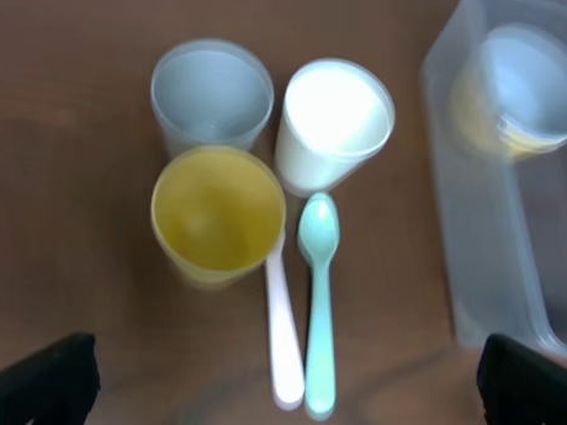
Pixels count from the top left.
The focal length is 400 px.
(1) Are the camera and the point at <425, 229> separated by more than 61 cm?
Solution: No.
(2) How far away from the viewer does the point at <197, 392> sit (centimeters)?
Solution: 26.5 cm, roughly.
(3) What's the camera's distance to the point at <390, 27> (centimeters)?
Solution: I'd estimate 44.2 cm.
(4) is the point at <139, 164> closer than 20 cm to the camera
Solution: No.
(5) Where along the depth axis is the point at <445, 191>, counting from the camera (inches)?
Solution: Looks like 14.6 in.
